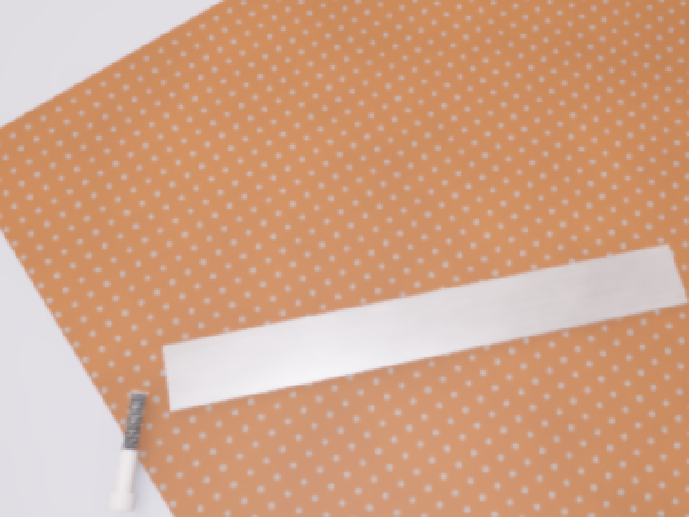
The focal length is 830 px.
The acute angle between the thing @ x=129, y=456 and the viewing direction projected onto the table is 7 degrees.
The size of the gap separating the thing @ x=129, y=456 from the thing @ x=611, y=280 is 1 cm.
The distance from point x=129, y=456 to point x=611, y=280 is 24 cm.
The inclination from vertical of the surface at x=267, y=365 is 90 degrees.
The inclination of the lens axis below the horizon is 73 degrees.
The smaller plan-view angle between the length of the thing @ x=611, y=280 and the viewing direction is 81 degrees.
